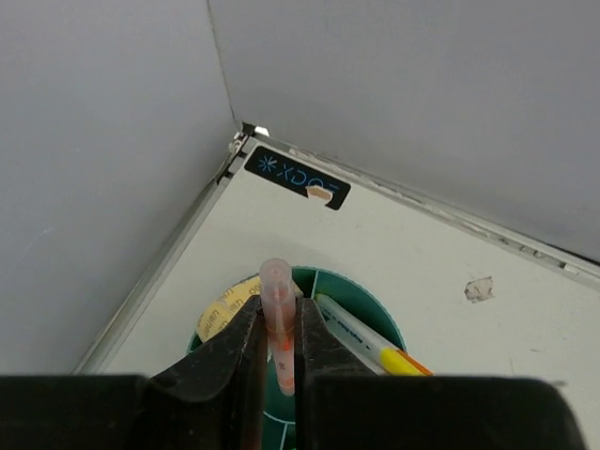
* **the dark sticker len (centimetres):** 10.9
* **distance from camera to the dark sticker (centimetres):** 44.2
